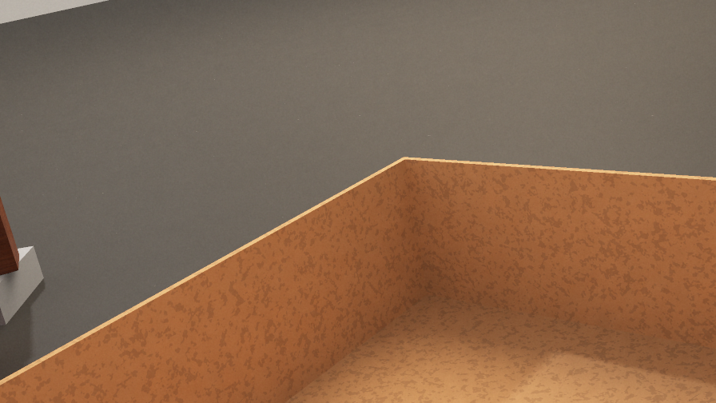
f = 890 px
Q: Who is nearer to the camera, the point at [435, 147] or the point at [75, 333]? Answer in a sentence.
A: Between the point at [435, 147] and the point at [75, 333], the one that comes first in depth is the point at [75, 333].
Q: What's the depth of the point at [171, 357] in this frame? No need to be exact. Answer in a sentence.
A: The point at [171, 357] is at a depth of 0.53 meters.
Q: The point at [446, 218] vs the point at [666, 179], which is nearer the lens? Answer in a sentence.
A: Between the point at [446, 218] and the point at [666, 179], the one more in the foreground is the point at [666, 179].
